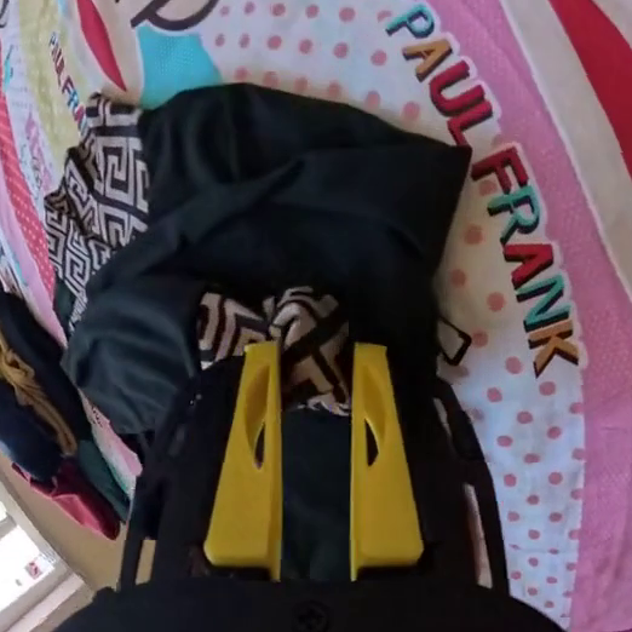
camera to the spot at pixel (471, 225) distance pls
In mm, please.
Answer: 126 millimeters.
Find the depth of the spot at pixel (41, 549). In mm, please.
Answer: 852 millimeters.
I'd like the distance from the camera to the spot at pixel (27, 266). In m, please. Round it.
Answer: 0.41 meters.
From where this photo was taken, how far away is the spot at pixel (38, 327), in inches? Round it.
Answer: 18 inches.
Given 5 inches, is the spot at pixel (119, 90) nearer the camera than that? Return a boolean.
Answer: False
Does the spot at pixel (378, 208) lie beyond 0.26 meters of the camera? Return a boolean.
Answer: False
